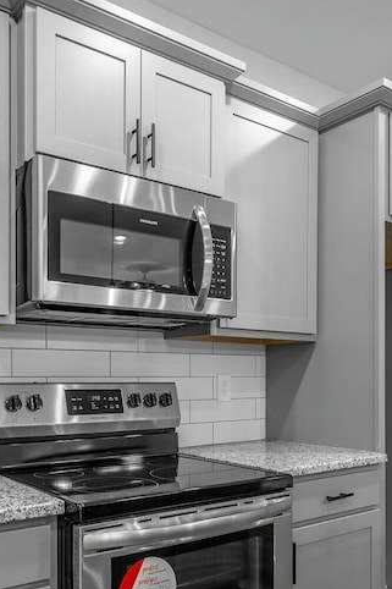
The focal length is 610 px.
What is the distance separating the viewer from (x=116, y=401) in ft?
7.39

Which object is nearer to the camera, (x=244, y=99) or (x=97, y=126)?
(x=97, y=126)

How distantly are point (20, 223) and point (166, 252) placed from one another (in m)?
0.50

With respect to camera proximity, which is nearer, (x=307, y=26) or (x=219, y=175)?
(x=219, y=175)

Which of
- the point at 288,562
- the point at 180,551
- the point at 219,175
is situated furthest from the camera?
the point at 219,175

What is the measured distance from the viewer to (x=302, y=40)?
317 centimetres

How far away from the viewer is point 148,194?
2094 millimetres

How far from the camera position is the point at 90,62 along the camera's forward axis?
2043mm

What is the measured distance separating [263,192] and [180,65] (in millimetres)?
620

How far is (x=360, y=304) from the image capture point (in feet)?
8.62

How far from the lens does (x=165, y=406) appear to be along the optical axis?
2412 millimetres

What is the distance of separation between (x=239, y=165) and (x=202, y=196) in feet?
1.28

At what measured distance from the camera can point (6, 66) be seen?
1941 mm

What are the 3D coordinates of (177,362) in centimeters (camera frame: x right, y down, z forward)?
(-8, 30, 263)

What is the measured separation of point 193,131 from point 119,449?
1.18 metres

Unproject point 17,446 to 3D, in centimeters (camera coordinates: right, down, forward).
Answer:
(-60, 51, 196)

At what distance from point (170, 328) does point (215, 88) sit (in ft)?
2.98

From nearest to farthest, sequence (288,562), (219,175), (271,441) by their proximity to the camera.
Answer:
1. (288,562)
2. (219,175)
3. (271,441)

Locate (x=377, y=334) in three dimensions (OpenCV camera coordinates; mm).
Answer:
(735, 172, 2563)

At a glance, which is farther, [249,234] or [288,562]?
[249,234]

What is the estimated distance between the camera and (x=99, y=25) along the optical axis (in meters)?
2.07

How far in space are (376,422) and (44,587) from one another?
1554mm

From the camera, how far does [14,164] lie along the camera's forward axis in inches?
75.9
